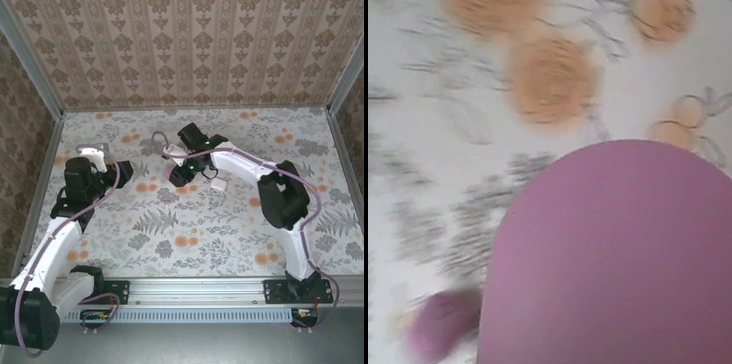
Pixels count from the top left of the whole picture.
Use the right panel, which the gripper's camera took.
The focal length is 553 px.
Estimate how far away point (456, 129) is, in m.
0.18
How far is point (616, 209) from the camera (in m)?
0.07
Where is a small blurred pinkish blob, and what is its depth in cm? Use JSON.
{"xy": [443, 325], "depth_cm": 16.2}
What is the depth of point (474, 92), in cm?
17.9
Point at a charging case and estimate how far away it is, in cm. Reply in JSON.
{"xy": [626, 306], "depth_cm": 7.1}
